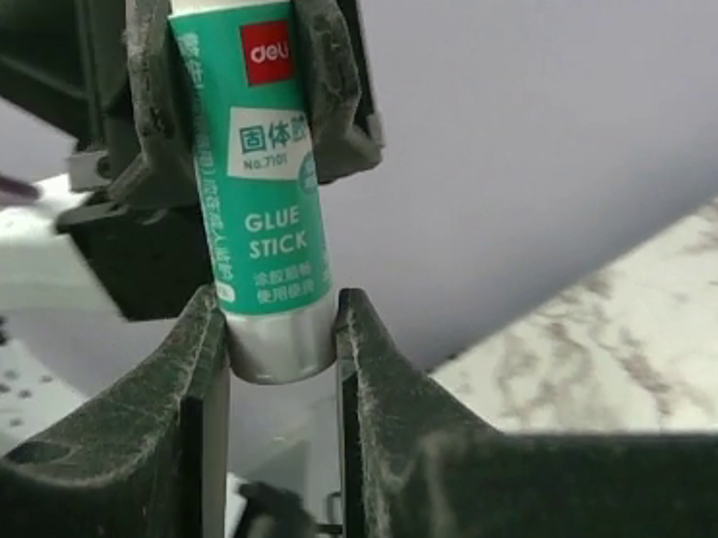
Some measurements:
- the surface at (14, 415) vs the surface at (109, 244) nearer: surface at (109, 244)
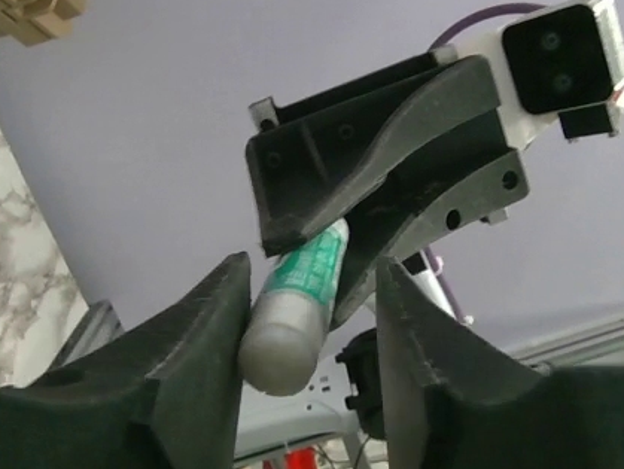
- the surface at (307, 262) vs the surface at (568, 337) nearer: surface at (307, 262)
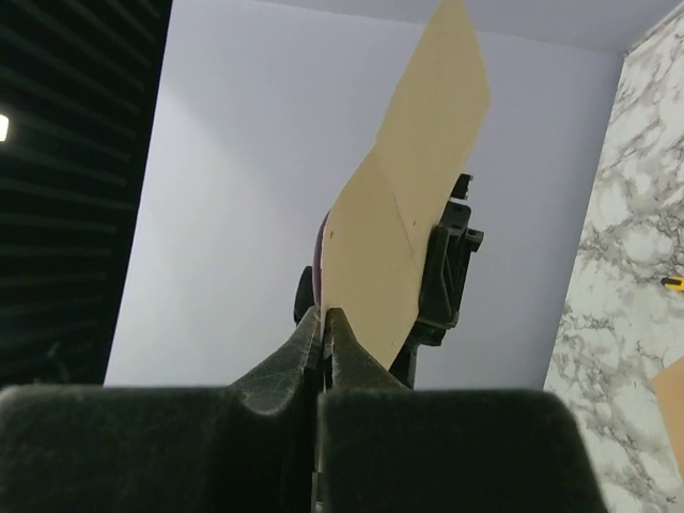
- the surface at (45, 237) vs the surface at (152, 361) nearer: surface at (152, 361)
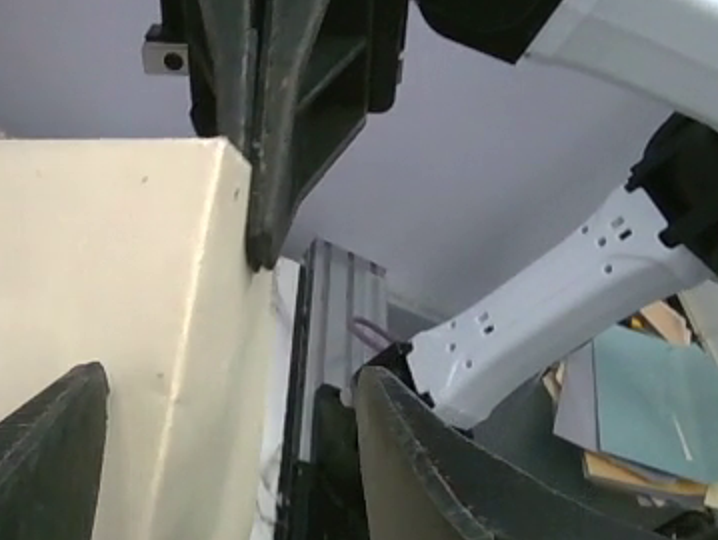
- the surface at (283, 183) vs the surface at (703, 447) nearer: surface at (283, 183)
